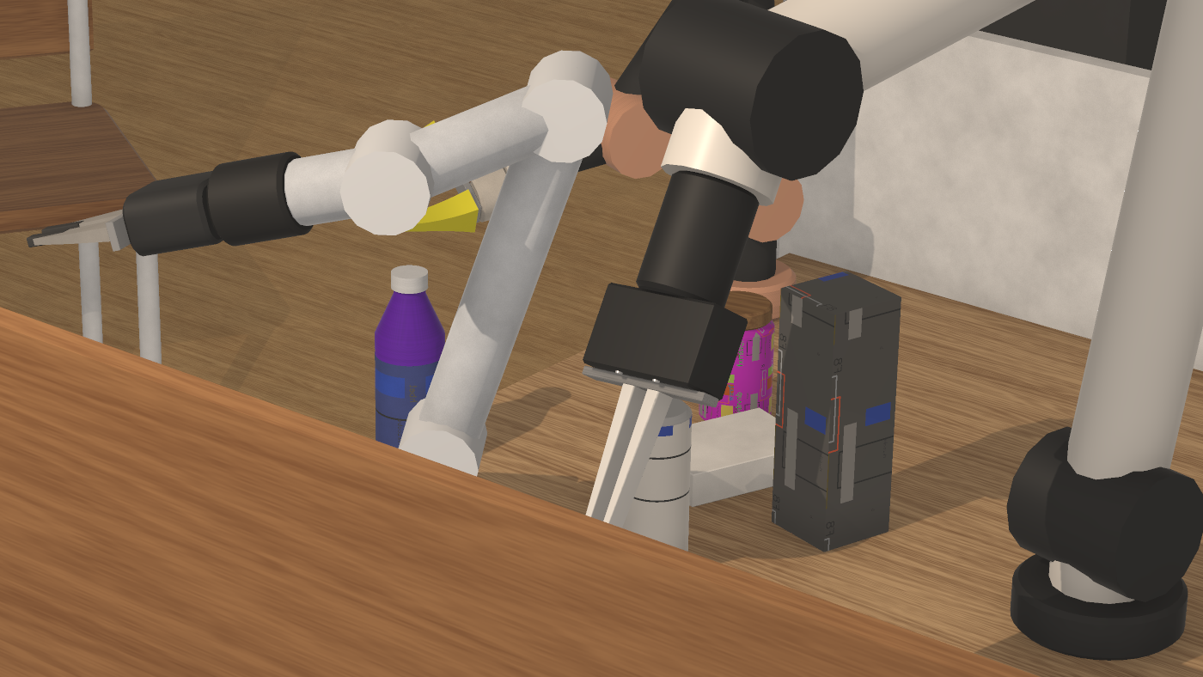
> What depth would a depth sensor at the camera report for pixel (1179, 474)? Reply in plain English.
About 2.43 metres.
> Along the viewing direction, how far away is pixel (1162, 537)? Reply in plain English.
Roughly 2.44 metres from the viewpoint.
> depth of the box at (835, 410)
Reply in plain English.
Looks like 2.57 metres.
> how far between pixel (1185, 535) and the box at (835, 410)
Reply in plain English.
0.29 metres or so.
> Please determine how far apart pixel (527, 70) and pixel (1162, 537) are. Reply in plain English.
About 3.96 metres apart.
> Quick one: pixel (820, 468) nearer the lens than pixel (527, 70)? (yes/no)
Yes
